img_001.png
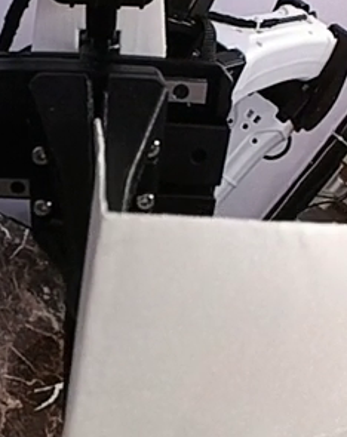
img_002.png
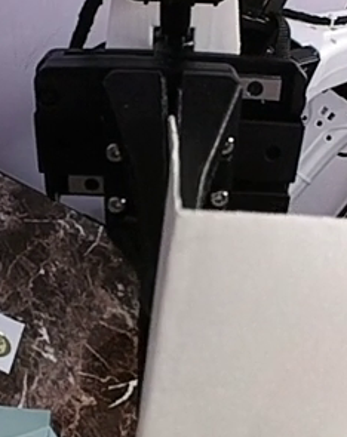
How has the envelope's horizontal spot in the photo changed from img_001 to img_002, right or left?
Right
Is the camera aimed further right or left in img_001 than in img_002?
Right
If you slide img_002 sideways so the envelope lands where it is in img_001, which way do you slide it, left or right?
Left
